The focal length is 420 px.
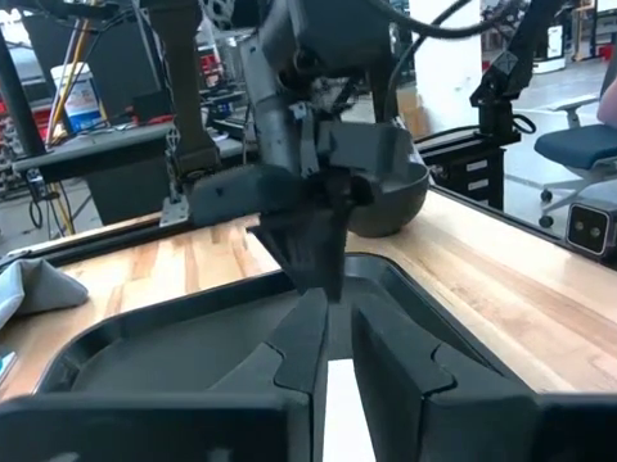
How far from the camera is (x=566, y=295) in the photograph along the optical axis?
37.8cm

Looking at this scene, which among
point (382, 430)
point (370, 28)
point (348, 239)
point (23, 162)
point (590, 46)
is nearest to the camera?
point (382, 430)

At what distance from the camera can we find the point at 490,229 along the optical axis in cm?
53.0

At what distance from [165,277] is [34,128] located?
733 mm

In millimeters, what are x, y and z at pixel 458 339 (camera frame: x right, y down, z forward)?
(118, 86, 328)

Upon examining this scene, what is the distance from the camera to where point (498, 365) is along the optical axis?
290 millimetres

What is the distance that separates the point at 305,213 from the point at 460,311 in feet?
0.65

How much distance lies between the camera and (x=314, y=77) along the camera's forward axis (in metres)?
0.27

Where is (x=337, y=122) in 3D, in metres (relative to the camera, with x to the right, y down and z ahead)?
(0.019, -0.073, 0.283)

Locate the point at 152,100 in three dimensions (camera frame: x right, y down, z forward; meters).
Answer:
(-0.454, -0.379, 1.200)

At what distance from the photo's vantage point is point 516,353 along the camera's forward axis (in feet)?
1.07

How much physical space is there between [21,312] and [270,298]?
349 millimetres

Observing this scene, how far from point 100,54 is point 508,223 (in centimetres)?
126.8

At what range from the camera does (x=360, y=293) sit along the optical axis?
44.6 cm

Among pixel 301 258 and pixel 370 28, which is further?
pixel 301 258

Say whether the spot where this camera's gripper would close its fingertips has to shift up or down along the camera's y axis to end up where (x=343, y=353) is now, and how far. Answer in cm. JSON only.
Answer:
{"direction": "down", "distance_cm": 8.7}

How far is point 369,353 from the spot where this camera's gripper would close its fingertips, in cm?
2.7

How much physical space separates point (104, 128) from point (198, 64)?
80.7cm

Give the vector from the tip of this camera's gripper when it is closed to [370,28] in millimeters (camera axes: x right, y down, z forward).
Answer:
(28, -138, 133)

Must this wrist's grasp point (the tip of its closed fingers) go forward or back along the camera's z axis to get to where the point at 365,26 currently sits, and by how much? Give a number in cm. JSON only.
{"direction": "forward", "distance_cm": 13.2}

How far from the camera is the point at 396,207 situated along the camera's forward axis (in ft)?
1.77

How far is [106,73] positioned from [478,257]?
1.26m

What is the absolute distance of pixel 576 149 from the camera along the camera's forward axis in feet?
7.40

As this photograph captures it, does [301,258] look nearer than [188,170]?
Yes

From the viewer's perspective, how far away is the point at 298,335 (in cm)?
7.7

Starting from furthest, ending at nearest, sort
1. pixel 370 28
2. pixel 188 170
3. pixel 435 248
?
pixel 188 170 > pixel 435 248 > pixel 370 28
